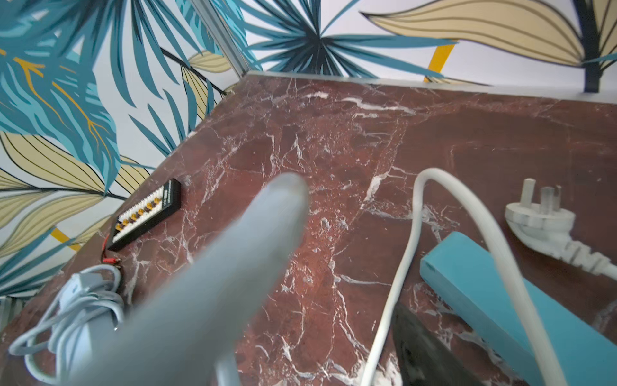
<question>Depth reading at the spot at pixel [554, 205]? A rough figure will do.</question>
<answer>Close to 0.16 m.</answer>
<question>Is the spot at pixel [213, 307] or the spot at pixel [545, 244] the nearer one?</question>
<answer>It's the spot at pixel [213, 307].</answer>
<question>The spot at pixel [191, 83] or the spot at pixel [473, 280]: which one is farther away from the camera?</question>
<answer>The spot at pixel [191, 83] is farther.</answer>
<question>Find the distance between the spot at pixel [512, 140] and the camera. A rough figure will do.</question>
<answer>0.22 m or so.</answer>
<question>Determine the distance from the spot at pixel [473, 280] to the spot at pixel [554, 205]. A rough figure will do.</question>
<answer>It's about 0.10 m.</answer>
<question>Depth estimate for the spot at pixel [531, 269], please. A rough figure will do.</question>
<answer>The spot at pixel [531, 269] sits about 0.16 m away.</answer>
